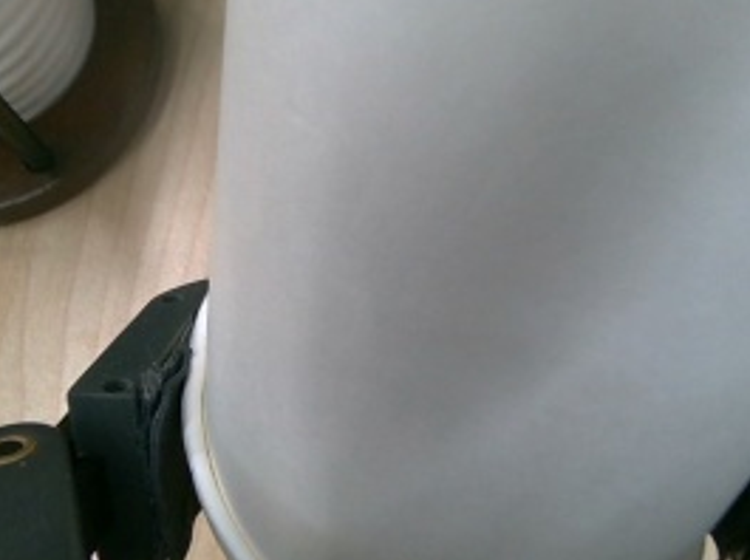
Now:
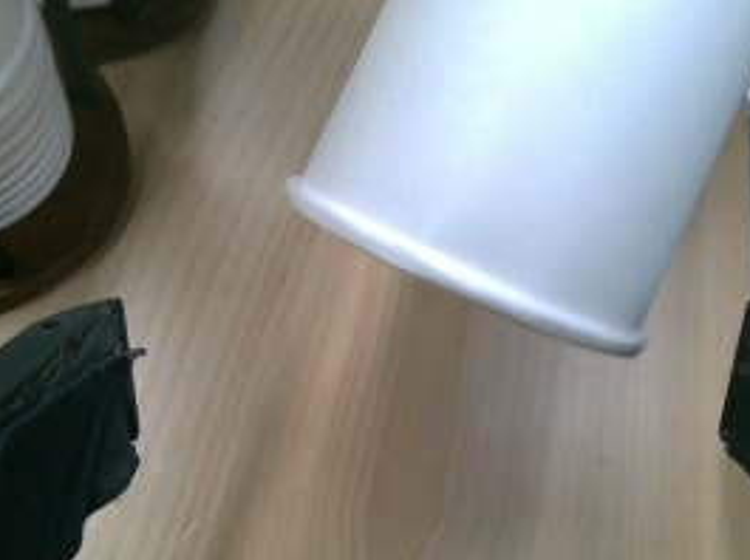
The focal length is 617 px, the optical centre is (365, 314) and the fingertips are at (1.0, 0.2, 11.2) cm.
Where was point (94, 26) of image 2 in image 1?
out of view
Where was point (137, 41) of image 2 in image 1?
out of view
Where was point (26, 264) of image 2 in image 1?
[67, 154]
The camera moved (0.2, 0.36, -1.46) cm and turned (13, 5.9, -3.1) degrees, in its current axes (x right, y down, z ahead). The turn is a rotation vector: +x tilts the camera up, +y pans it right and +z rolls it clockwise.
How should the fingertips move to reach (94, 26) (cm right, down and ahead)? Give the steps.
In image 1: out of view, so can't triangulate
Depth ≈ 21.0 cm
Right of the camera = (x - centre x) · depth / focal length = (94 - 365) · 21.0 / 617 = -9.2 cm
Down from the camera = (y - centre y) · depth / focal length = (26 - 314) · 21.0 / 617 = -9.8 cm
Offset = (right, down, depth) - fingertips = (-9.2, -9.8, 21.0) - (1.0, 0.2, 11.2) = (-10.2, -10.0, 9.8) cm
Would the fingertips close on that exact spot? no
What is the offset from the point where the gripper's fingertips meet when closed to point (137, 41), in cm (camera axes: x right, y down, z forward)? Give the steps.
In image 1: out of view, so can't triangulate
Depth ≈ 21.8 cm
Right of the camera ≈ -8.1 cm
Down from the camera ≈ -9.8 cm
Offset = (right, down, depth) - fingertips = (-8.1, -9.8, 21.8) - (1.0, 0.2, 11.2) = (-9.1, -10.0, 10.6) cm
Would the fingertips close on that exact spot? no
